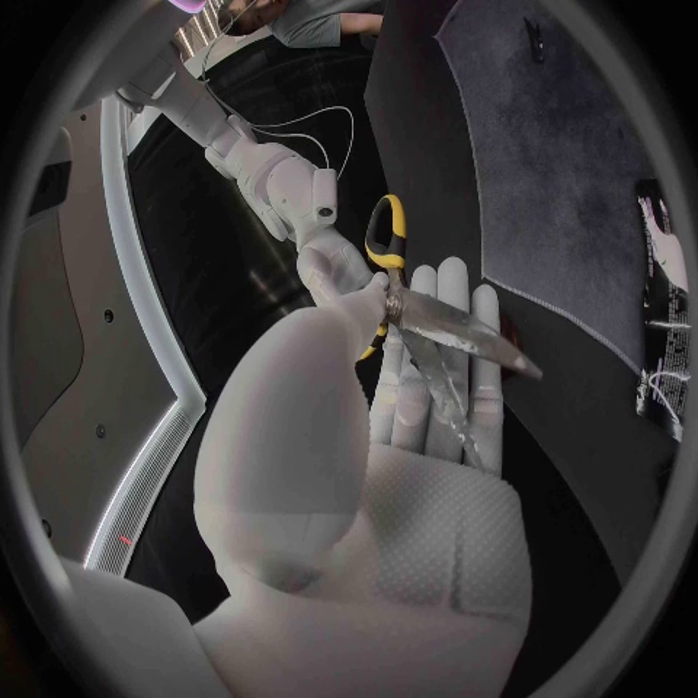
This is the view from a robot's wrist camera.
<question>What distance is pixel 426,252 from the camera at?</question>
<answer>Approximately 17.6 inches</answer>
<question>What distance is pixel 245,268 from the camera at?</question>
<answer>Approximately 47.2 inches</answer>
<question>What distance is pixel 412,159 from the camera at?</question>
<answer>Approximately 13.5 inches</answer>
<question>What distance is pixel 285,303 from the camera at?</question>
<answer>Approximately 52.8 inches</answer>
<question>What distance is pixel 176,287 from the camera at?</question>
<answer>Approximately 43.9 inches</answer>
